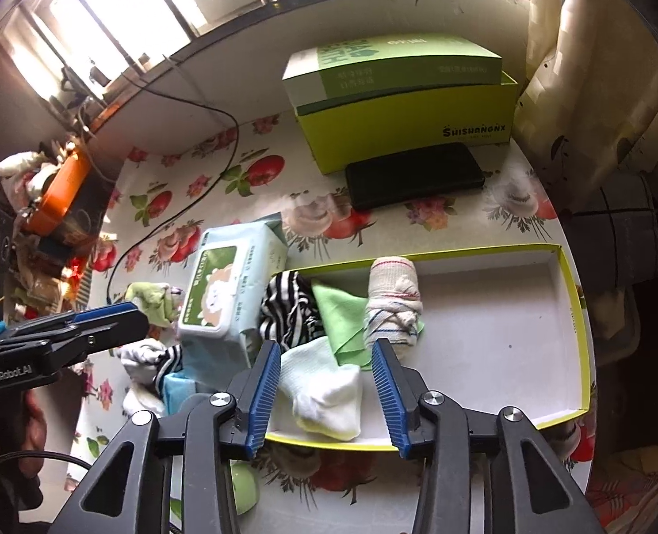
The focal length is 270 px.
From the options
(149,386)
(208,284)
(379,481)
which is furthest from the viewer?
(149,386)

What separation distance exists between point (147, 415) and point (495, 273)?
27.1 centimetres

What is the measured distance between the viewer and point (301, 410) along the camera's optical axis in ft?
0.607

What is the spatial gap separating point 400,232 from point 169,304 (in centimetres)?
29.0

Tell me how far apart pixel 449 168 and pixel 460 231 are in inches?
3.35

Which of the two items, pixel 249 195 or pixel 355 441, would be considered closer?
pixel 355 441

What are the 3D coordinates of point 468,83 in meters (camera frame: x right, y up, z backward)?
(0.156, 0.206, -0.223)

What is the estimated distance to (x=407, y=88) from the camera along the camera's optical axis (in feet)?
0.779

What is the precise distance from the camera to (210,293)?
0.752 ft

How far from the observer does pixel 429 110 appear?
0.260 metres

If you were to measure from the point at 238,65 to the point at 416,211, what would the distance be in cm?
38.0

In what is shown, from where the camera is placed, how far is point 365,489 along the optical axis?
6.90 inches

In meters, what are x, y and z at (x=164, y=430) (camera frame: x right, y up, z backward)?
(-0.050, -0.049, -0.060)

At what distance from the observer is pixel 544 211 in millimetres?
233

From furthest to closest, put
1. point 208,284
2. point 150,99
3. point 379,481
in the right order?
point 150,99 → point 208,284 → point 379,481

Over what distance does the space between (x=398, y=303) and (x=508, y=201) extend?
0.639 ft

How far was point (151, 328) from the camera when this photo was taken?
12.84 inches

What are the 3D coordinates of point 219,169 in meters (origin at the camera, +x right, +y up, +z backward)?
(-0.196, 0.177, -0.440)

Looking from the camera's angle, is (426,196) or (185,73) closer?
(426,196)

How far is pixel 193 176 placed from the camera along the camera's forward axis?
46.2cm

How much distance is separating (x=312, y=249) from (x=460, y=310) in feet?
0.549

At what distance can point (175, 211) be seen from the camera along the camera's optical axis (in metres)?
0.428

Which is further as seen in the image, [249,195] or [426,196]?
[249,195]
